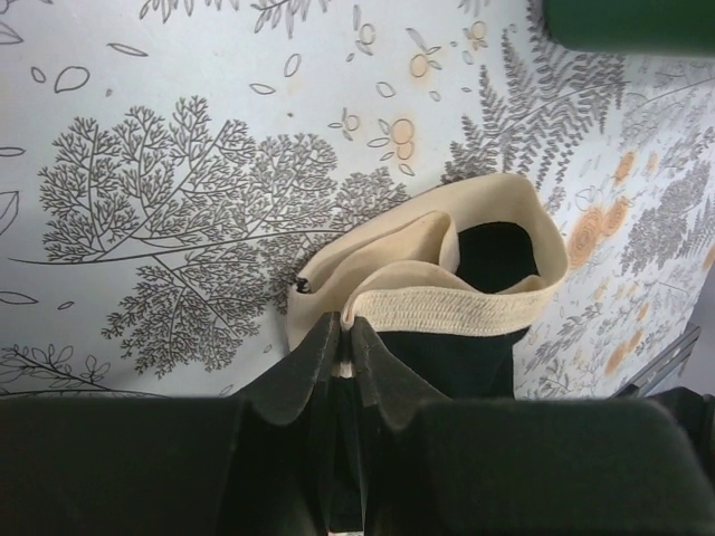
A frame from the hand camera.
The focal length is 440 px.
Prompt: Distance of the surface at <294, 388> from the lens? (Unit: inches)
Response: I'd say 3.3 in.

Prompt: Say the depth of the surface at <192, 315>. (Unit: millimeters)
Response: 144 mm.

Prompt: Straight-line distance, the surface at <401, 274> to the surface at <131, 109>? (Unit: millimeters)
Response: Around 101 mm.

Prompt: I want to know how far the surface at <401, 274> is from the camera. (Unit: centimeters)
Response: I'd estimate 16.3 cm.

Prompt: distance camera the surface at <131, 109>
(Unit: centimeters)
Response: That's 11.2 cm.

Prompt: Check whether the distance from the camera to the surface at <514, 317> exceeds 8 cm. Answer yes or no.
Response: Yes.

